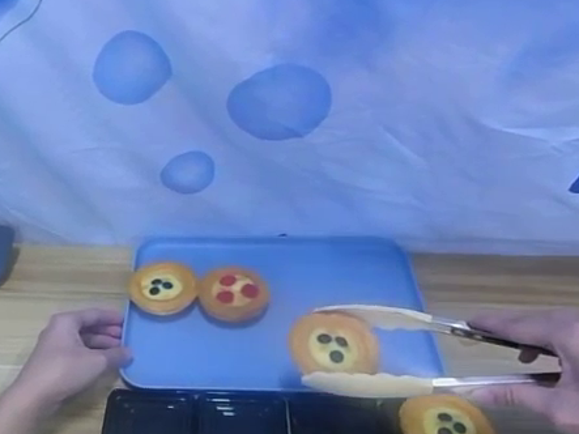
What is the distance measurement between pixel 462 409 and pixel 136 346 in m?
0.296

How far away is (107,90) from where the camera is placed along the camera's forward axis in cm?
52.4

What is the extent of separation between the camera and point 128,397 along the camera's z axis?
53.3 cm

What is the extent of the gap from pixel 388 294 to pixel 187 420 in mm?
262

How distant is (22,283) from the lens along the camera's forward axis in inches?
24.78

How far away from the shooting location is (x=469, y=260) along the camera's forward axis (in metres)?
0.763

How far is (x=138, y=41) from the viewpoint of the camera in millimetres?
499

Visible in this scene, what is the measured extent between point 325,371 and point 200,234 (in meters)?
0.289

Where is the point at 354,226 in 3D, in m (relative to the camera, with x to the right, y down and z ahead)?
(0.068, 0.013, 0.687)

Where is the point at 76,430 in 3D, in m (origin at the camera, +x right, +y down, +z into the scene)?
(-0.187, 0.211, 0.509)

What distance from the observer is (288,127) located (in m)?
0.568

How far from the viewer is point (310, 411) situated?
1.801 ft

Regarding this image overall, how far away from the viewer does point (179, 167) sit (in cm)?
61.0

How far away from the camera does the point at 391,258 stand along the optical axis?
0.708 metres

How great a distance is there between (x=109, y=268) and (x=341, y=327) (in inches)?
11.80

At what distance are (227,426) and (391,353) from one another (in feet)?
0.605

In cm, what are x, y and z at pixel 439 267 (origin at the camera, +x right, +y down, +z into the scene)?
(17.1, 6.7, 75.3)
